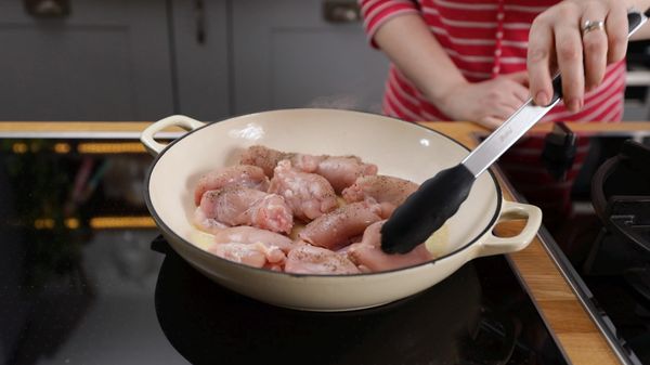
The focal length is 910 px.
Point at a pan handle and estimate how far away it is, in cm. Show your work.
Location: (518, 239)
Opposite edges: (478, 255), (536, 207)
Size in the image = √((536 - 478)² + (255 - 207)²) = 75 px
Physical size ≈ 5.6 cm
Depth = focal length × physical size / size in the image = 910 × 5.6 / 75 = 67.9 cm
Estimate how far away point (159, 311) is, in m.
0.681
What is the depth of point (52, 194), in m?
0.803
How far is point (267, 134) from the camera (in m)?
0.872
